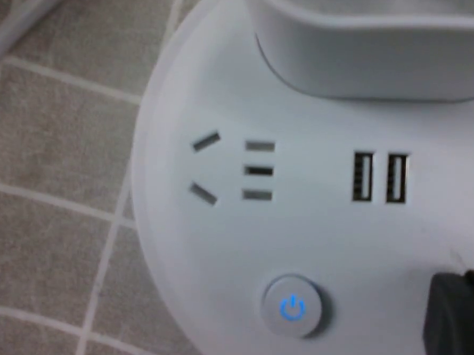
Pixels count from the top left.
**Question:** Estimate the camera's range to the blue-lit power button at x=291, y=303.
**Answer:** The blue-lit power button at x=291, y=303 sits 12.2 centimetres from the camera.

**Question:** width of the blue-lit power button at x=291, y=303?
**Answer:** The estimated width of the blue-lit power button at x=291, y=303 is 1.5 centimetres.

